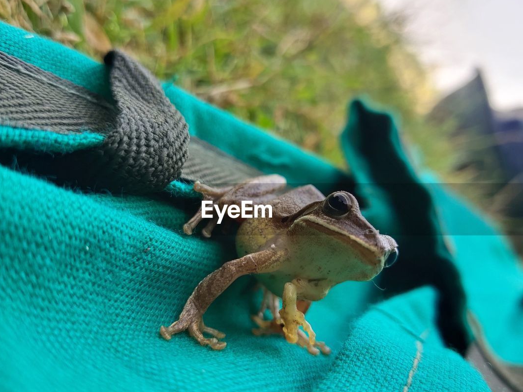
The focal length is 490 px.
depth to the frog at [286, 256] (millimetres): 82
